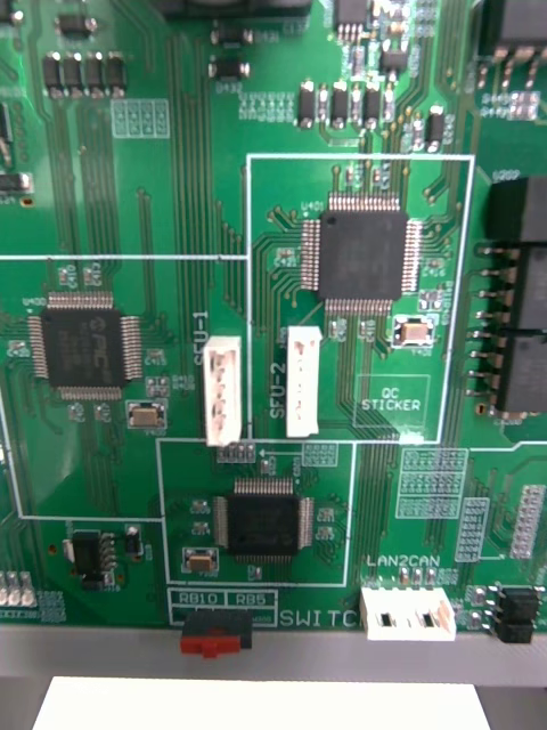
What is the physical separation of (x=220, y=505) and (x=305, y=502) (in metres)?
0.012

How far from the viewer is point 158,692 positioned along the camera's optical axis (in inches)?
10.13

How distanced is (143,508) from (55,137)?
0.047 metres

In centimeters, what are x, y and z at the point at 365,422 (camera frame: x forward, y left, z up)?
(5.7, -1.3, -0.7)

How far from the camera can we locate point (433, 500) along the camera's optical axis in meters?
0.061

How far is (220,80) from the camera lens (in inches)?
1.83

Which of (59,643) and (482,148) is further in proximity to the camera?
(59,643)

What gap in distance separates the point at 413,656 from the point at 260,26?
0.087 meters

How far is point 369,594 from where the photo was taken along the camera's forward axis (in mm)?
65

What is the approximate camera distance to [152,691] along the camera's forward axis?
25.7 centimetres

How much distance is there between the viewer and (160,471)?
0.197ft

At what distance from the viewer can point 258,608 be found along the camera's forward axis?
0.220 ft

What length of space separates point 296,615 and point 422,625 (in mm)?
18

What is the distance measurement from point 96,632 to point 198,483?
0.032 m

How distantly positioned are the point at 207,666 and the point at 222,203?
2.73 inches

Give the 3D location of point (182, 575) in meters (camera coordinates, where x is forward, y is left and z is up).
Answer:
(0.065, 0.012, -0.031)

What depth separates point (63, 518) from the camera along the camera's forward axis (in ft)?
0.206

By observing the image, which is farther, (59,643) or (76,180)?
(59,643)

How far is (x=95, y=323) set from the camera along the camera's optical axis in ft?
0.178

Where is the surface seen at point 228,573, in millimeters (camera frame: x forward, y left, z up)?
(65, 6, -30)
